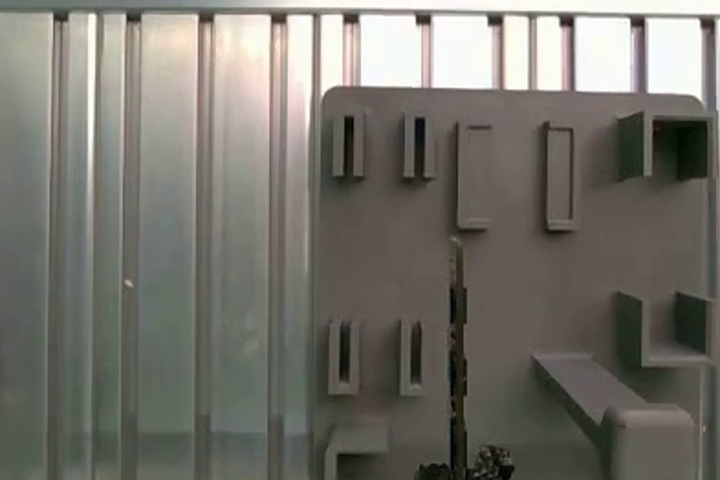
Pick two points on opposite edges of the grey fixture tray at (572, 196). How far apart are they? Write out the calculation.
Real span ≈ 20.2 cm
Opposite edges: (315, 294), (709, 299)
Span in pixels = √((709 − 315)² + (299 − 294)²) = 394 px
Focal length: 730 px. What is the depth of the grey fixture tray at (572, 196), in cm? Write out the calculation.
Distance = focal length × real span / span in pixels = 730 × 20.2 / 394 = 37.4 cm
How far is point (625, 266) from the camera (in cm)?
39.2
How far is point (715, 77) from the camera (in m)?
0.403
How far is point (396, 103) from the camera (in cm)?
39.0
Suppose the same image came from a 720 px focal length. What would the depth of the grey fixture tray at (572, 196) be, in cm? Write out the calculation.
Distance = focal length × real span / span in pixels = 720 × 20.2 / 394 = 36.9 cm
